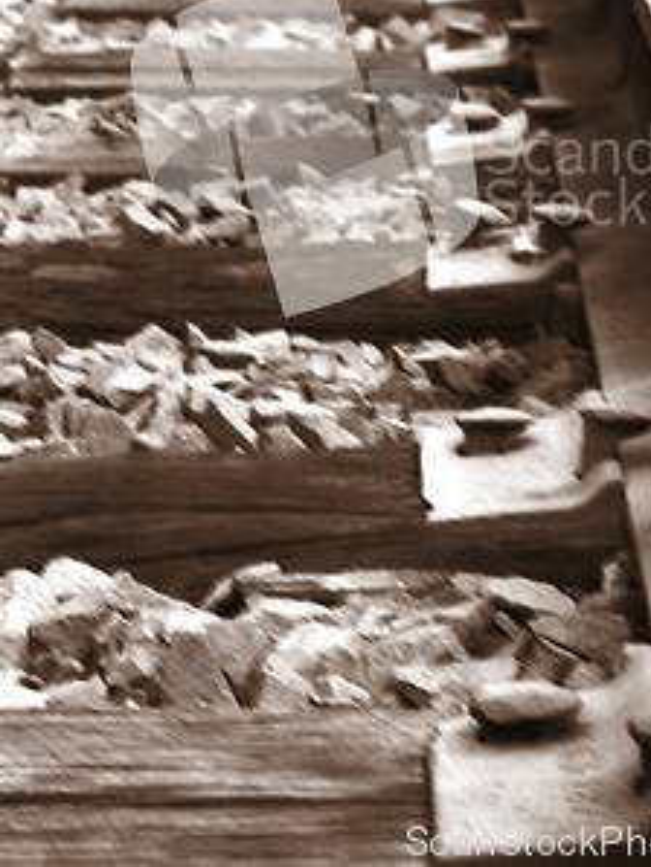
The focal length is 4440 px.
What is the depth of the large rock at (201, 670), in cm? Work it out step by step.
Edges: (187, 619), (187, 709)
Actual size ≈ 4.7 cm
Size in the image = 709 - 619 = 90 px
Distance from the camera = focal length × actual size / size in the image = 4440 × 4.7 / 90 = 231.9 cm
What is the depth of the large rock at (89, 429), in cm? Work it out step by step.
Edges: (44, 419), (133, 431)
Actual size ≈ 5.2 cm
Size in the image = √((133 - 44)² + (431 - 419)²) = 90 px
Distance from the camera = focal length × actual size / size in the image = 4440 × 5.2 / 90 = 256.5 cm
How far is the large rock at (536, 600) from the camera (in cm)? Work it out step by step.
Edges: (484, 597), (570, 597)
Actual size ≈ 4.6 cm
Size in the image = 570 - 484 = 86 px
Distance from the camera = focal length × actual size / size in the image = 4440 × 4.6 / 86 = 237.5 cm
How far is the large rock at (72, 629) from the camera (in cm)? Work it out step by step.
Edges: (82, 589), (81, 679)
Actual size ≈ 4.8 cm
Size in the image = √((82 - 81)² + (679 - 589)²) = 90 px
Distance from the camera = focal length × actual size / size in the image = 4440 × 4.8 / 90 = 236.8 cm
